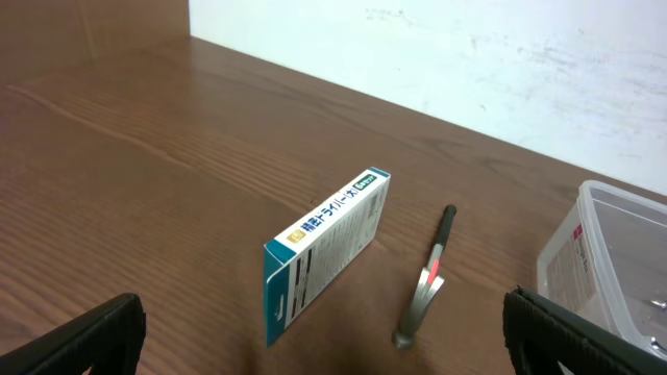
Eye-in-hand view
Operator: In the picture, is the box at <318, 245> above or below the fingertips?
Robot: Above
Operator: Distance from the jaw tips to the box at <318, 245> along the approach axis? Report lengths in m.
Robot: About 0.117m
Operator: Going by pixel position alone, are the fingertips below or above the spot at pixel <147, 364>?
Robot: Above
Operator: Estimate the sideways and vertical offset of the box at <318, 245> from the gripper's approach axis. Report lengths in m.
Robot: Left: 0.011m, then down: 0.062m
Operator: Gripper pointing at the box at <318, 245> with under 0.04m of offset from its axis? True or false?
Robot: False
